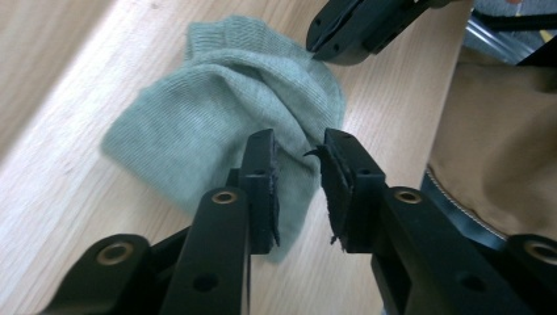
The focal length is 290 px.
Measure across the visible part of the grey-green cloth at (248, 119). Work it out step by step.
Physical size ~ 7.7 cm
Edge pixels: (185, 209), (300, 47)
Size in the image = sqrt((300 - 185)**2 + (209 - 47)**2) = 199 px
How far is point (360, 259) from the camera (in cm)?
13.9
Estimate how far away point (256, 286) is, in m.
0.125
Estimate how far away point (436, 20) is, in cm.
17.4
